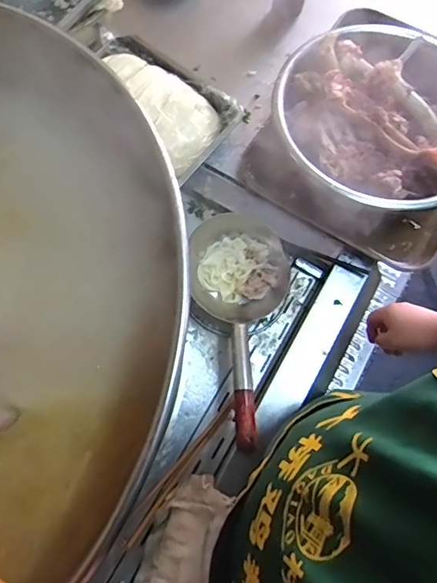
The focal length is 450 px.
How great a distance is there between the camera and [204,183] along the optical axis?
903 mm

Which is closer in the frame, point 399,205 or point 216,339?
point 399,205

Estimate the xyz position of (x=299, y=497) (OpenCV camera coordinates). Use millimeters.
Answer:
(64, 165, 398)

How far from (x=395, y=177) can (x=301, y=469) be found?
539 millimetres

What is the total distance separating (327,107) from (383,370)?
1.862 ft

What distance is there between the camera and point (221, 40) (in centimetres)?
109.9

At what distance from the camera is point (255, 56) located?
110.9cm

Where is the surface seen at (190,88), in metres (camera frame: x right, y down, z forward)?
(-0.056, -0.418, 0.884)

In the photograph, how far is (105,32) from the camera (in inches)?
35.91

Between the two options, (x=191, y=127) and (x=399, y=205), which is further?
(x=191, y=127)

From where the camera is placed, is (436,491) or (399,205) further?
(399,205)

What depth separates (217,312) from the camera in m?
0.868

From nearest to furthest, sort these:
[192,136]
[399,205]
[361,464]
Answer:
[361,464] < [399,205] < [192,136]

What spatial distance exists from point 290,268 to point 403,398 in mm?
523

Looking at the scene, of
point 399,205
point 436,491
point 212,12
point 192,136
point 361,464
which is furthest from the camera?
point 212,12

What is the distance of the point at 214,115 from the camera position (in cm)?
89.3

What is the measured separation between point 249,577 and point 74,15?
902mm

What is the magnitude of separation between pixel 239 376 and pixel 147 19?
35.14 inches

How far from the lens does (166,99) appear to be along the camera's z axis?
2.821 feet

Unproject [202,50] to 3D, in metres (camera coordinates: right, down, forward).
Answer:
(-0.040, -0.630, 1.115)

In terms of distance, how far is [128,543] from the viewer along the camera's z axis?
0.790m

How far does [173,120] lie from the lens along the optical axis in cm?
86.0

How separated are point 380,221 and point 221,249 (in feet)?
0.942
